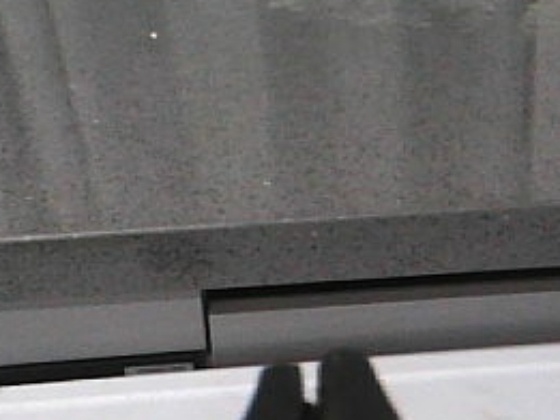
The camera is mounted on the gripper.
dist pixel x=417, y=266 to pixel x=50, y=112 (cm): 29.7
dist pixel x=187, y=371 to pixel x=106, y=118 (cm): 19.7
dist pixel x=86, y=339 to pixel x=110, y=129 (cm): 15.2
pixel x=110, y=129 observed depth (cm): 70.1
measured depth of pixel x=417, y=266 (cm): 58.3
pixel x=50, y=112 depth (cm): 73.5
